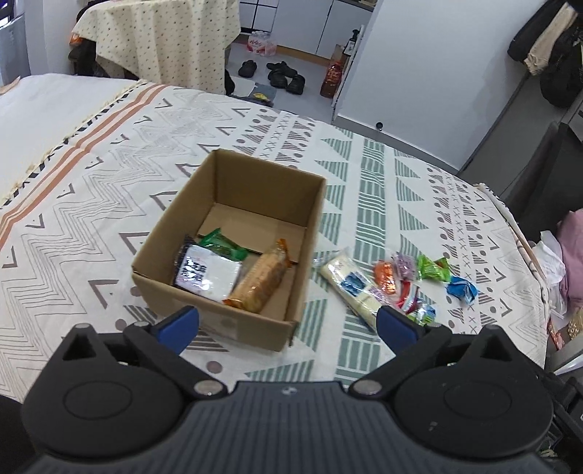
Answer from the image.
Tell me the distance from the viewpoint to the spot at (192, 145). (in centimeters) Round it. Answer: 47 cm
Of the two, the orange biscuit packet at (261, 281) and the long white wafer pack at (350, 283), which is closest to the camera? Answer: the orange biscuit packet
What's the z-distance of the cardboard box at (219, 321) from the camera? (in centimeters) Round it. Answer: 22 cm
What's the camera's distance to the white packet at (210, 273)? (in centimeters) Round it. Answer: 28 cm
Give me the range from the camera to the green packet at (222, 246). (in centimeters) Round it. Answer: 31 cm
